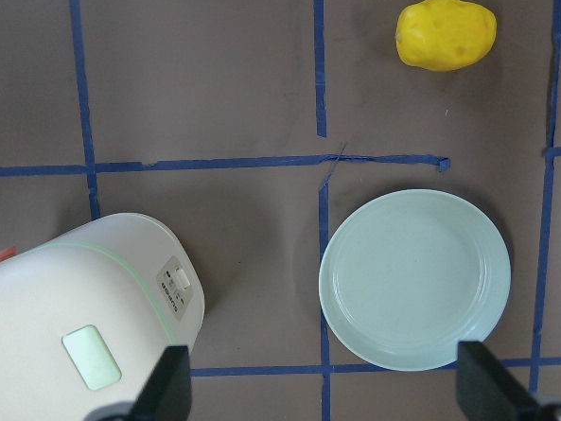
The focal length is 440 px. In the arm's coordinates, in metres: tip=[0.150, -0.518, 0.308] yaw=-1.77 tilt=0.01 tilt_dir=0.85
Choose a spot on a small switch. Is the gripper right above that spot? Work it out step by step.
Small switch: at (181, 278)
Spot straight below the gripper: (302, 217)
Error right in the image ~ -0.111 m
Error up in the image ~ -0.041 m
Image right, in the arm's axes = (cos(yaw), sin(yaw)) = (cos(-1.77), sin(-1.77)) = (-0.198, -0.980)
Image up, in the arm's axes = (-sin(yaw), cos(yaw)) = (0.980, -0.198)
Move = error right * image right + error up * image up = -0.111 * (-0.198, -0.980) + (-0.041) * (0.980, -0.198) = (-0.018, 0.117) m
Goal = tip + move = (0.150, -0.518) + (-0.018, 0.117) = (0.132, -0.401) m
Length of the move = sqrt((-0.018)**2 + 0.117**2) = 0.118 m
Lined up (within 0.02 m)? 0.118 >= 0.02, so no
